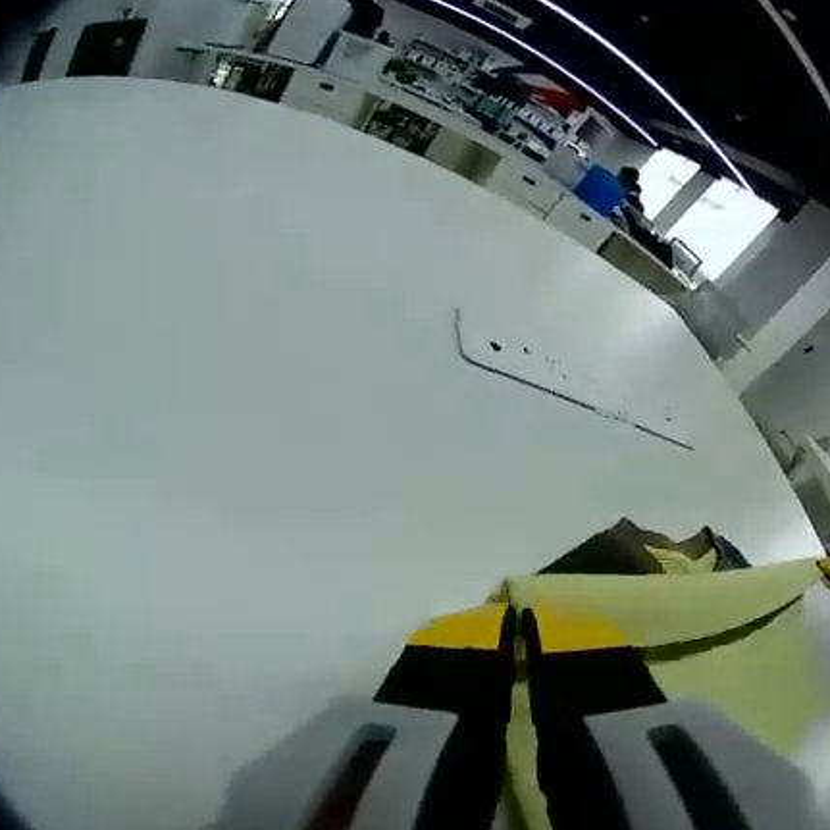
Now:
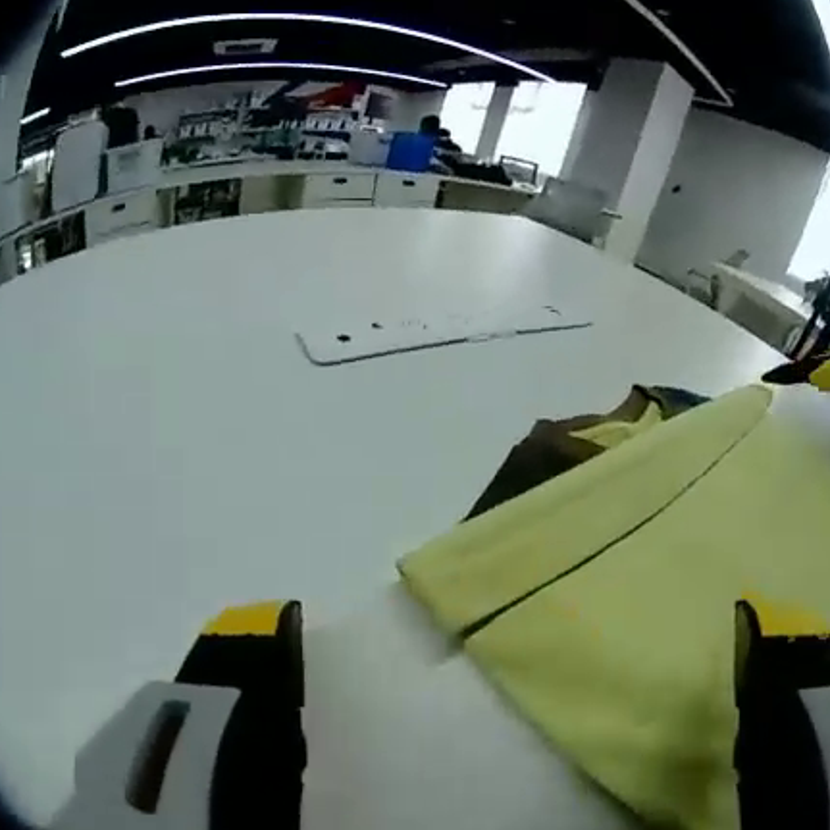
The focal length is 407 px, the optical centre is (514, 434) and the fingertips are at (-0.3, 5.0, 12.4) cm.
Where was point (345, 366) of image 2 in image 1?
[485, 374]
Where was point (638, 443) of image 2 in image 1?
[691, 581]
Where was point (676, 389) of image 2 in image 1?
[733, 547]
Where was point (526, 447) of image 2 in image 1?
[608, 538]
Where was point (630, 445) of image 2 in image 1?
[686, 580]
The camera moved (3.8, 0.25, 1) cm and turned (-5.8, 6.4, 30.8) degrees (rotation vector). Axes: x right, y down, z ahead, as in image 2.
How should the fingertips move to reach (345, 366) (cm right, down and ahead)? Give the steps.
Match in image 1: (485, 374)
Lens distortion: too large to triangulate
Depth ≈ 25.3 cm
Right of the camera ≈ -11.3 cm
Down from the camera ≈ -4.5 cm
From the fingertips = (right, down, depth) - fingertips = (-11.3, -4.5, 25.3) - (-0.3, 5.0, 12.4) = (-11.0, -9.5, 12.9) cm
If I closed now, would that point be between the fingertips? no
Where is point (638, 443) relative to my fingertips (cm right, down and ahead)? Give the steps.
Match in image 1: (691, 581)
Lens distortion: too large to triangulate
Depth ≈ 23.8 cm
Right of the camera ≈ 7.5 cm
Down from the camera ≈ 0.5 cm
From the fingertips = (right, down, depth) - fingertips = (7.5, 0.5, 23.8) - (-0.3, 5.0, 12.4) = (7.8, -4.5, 11.4) cm
If I closed now, would that point be between the fingertips? no
